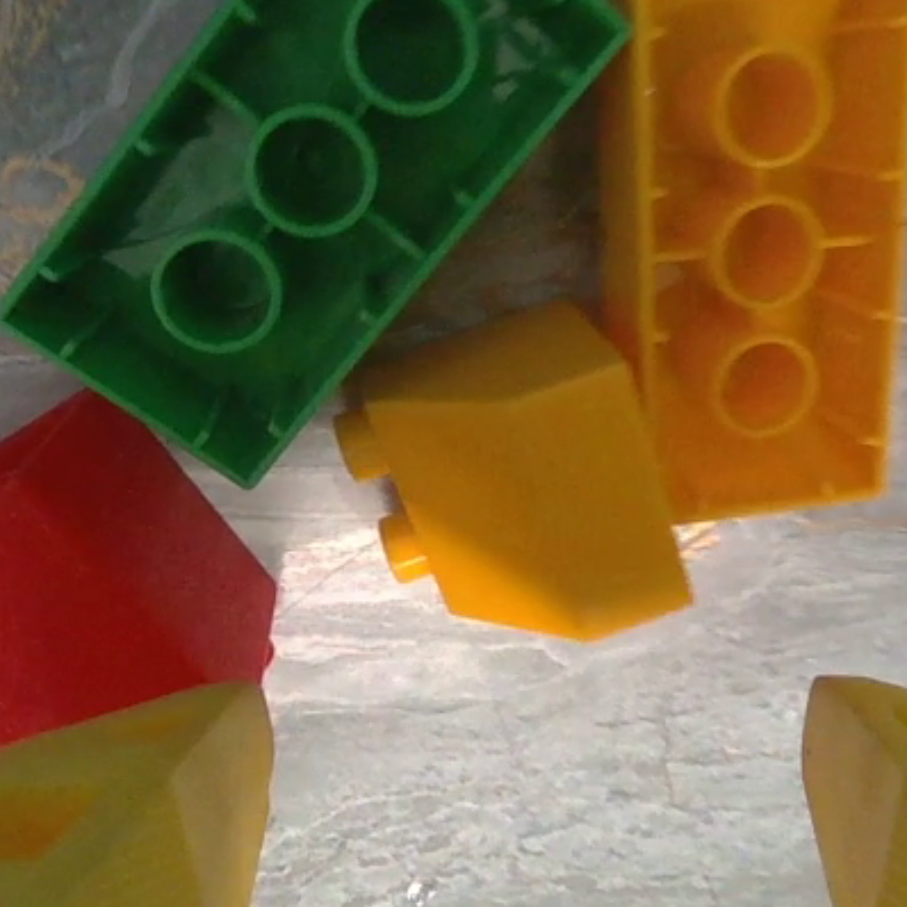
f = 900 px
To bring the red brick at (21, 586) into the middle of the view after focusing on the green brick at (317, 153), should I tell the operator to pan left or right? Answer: Left.
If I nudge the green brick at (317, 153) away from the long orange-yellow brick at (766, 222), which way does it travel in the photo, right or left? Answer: Left.
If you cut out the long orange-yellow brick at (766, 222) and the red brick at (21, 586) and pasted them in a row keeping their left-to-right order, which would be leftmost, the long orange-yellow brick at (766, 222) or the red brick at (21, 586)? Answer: The red brick.
